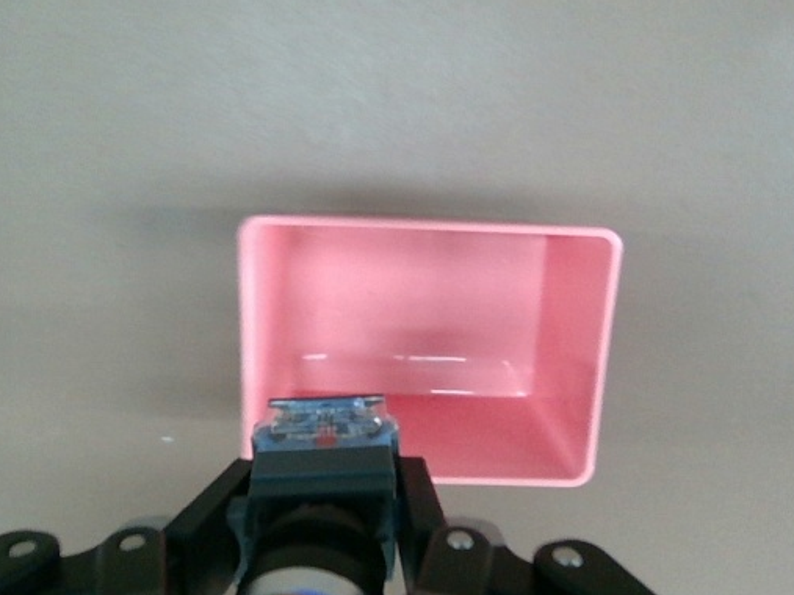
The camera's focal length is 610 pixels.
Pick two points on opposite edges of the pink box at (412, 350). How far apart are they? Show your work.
True size ≈ 14.4 cm
Edges: (241, 343), (604, 358)
Apparent size = √((604 - 241)² + (358 - 343)²) = 363 px
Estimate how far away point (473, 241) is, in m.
0.30
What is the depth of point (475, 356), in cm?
31.4
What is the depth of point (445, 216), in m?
0.30
